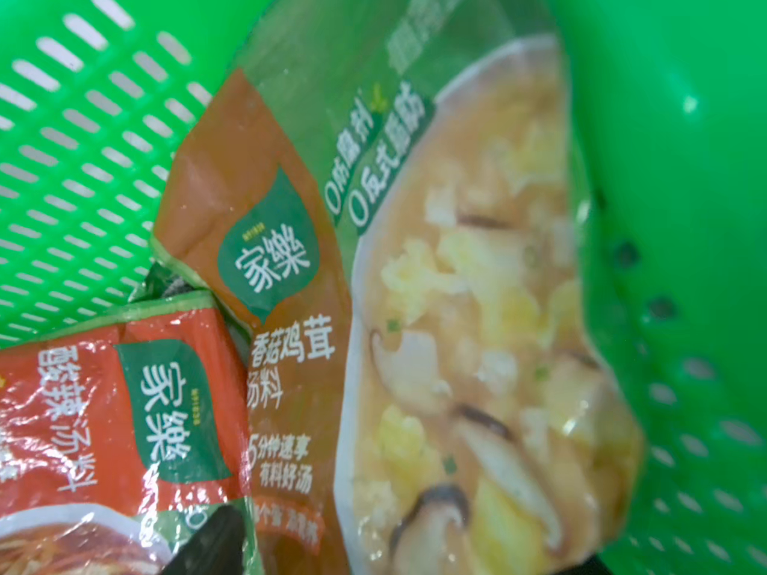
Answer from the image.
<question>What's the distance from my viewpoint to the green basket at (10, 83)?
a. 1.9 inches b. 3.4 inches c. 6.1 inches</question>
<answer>b. 3.4 inches</answer>
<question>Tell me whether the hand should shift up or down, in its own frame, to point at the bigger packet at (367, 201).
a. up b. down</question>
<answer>a. up</answer>
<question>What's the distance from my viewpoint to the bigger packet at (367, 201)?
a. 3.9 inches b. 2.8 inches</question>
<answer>b. 2.8 inches</answer>
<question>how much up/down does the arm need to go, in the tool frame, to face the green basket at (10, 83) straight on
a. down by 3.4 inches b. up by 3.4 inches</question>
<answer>b. up by 3.4 inches</answer>
